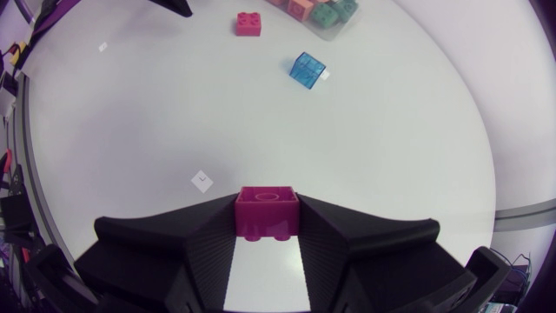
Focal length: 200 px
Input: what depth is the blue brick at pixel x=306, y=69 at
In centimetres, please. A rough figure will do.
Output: ~21 centimetres
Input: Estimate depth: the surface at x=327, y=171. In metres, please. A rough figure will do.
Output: ~0.21 metres
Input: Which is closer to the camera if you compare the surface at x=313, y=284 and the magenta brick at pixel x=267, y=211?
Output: the surface at x=313, y=284
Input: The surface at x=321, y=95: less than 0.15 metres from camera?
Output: no
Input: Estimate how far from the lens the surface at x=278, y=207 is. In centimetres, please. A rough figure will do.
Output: ~9 centimetres
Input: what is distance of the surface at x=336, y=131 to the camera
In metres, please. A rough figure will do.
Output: ~0.22 metres
